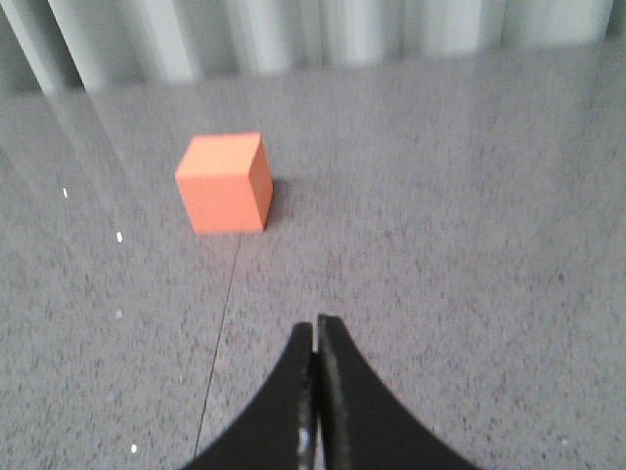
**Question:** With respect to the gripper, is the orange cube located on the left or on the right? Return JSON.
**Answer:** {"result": "left"}

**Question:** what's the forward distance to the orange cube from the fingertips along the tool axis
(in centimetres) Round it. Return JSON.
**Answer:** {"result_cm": 27}

